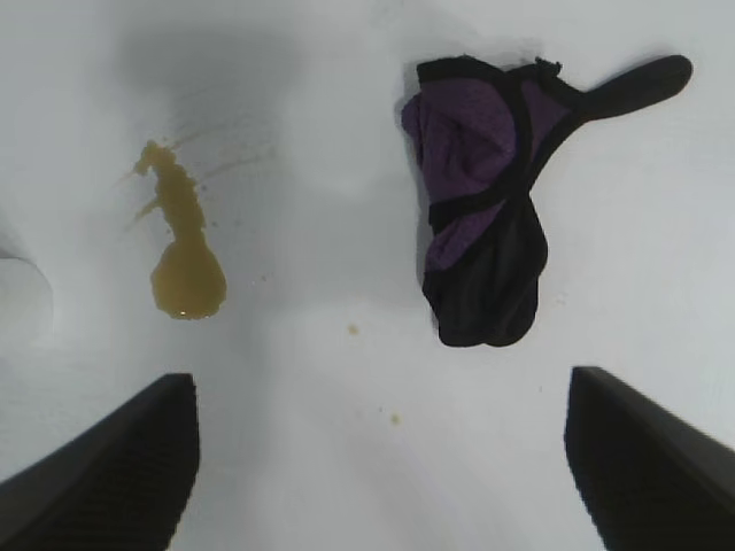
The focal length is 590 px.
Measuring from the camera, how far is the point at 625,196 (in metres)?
0.261

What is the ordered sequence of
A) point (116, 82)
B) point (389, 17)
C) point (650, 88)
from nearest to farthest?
point (650, 88)
point (389, 17)
point (116, 82)

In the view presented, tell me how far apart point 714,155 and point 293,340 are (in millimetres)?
211

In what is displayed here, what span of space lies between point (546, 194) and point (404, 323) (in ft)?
0.296

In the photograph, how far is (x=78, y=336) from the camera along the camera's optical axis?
1.106ft

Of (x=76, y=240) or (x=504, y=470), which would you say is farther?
(x=76, y=240)

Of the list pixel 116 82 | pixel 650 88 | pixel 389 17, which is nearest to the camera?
pixel 650 88

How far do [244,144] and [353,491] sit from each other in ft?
0.616

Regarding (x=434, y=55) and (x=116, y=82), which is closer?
(x=434, y=55)

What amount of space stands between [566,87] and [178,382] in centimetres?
21.0

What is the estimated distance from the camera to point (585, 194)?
26.5 cm

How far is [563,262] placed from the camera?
270 millimetres

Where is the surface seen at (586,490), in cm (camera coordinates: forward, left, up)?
(11.4, -4.1, -4.4)

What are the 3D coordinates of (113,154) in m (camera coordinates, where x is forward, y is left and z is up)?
(0.322, 0.140, 0.059)

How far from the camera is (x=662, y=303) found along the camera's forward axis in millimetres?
262

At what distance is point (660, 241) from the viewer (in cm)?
26.0

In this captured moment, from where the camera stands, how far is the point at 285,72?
294 mm

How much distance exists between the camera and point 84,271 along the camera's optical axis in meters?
0.332

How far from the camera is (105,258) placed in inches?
12.93

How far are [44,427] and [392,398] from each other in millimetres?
211

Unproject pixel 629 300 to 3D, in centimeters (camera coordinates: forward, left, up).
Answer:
(26.5, -11.6, -1.7)
